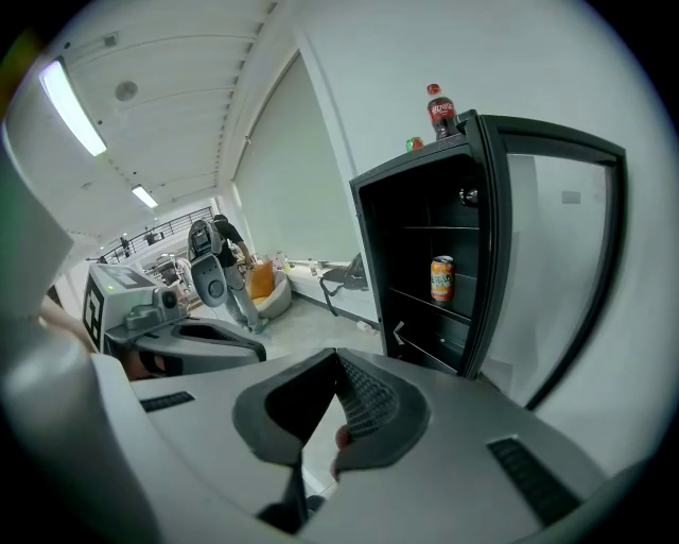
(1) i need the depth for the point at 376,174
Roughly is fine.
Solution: Around 36 cm.
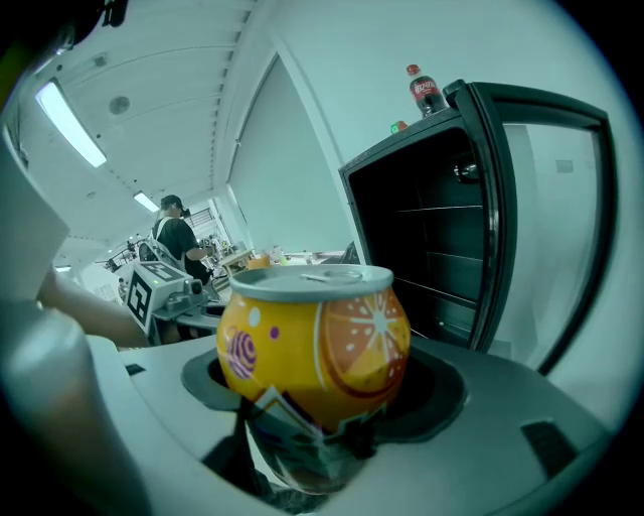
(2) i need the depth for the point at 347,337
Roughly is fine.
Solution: Around 6 cm.
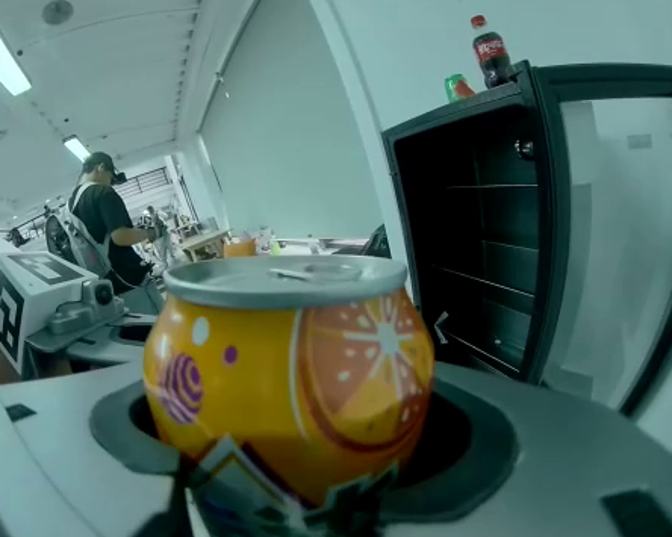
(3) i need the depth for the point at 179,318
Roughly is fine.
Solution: Around 6 cm.
